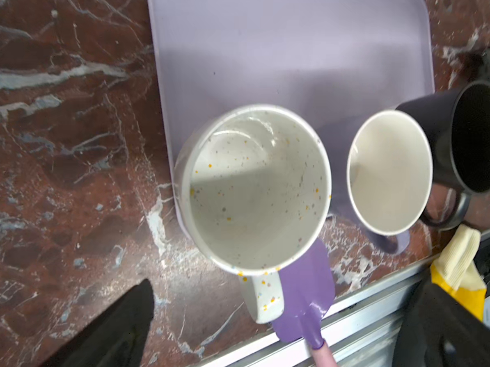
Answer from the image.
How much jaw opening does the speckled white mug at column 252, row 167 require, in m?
Around 0.087 m across.
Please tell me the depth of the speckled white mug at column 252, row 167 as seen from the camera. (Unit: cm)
About 24.6 cm from the camera.
